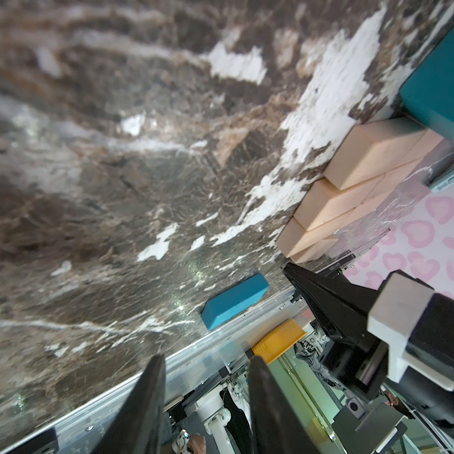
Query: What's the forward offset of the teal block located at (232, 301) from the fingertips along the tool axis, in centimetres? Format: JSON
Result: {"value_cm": 9.8}
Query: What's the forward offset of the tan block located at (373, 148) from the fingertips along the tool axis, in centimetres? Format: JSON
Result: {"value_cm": 6.6}
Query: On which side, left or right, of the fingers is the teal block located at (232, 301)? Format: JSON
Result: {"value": "right"}
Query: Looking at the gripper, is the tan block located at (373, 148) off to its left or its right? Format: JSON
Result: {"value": "right"}
